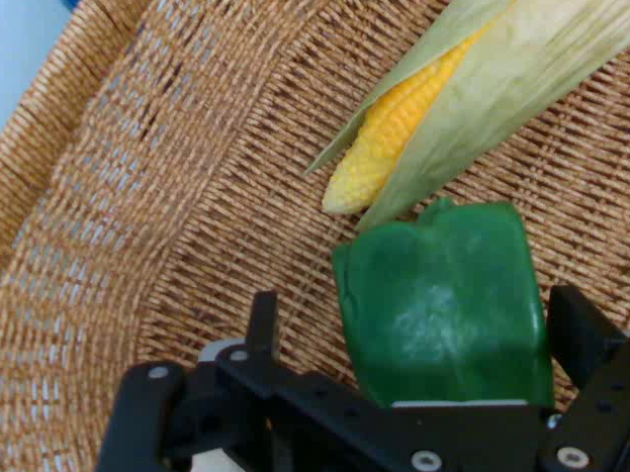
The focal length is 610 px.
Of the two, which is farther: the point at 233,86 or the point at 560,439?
the point at 233,86

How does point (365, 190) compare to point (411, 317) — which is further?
point (365, 190)

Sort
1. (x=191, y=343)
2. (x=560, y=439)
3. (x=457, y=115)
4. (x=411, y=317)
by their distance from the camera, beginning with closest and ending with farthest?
(x=560, y=439) < (x=411, y=317) < (x=457, y=115) < (x=191, y=343)

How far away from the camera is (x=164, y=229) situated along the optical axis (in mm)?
263

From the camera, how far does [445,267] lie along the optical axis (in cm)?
18.0

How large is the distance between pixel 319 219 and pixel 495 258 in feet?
0.31

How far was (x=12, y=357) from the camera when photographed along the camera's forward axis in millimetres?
230

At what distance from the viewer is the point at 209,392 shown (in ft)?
0.43

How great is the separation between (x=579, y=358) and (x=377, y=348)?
2.11 inches

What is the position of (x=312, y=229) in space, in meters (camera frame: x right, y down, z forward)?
(-0.001, -0.003, 0.257)

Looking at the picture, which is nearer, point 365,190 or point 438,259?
point 438,259

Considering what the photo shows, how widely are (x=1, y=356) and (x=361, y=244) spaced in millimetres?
142

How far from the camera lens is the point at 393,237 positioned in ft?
0.61

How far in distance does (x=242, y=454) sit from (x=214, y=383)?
1.9cm

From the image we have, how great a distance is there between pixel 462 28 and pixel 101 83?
0.431 ft

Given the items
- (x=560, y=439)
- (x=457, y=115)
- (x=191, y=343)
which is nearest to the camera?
(x=560, y=439)

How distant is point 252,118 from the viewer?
0.27 metres

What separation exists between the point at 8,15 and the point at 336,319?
278 millimetres

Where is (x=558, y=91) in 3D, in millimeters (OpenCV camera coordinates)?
(82, -49, 208)

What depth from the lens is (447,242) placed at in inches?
7.22

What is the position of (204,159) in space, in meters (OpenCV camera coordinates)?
(-0.048, -0.034, 0.267)

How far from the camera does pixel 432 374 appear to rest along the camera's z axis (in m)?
0.17

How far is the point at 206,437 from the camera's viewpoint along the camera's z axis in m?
0.13
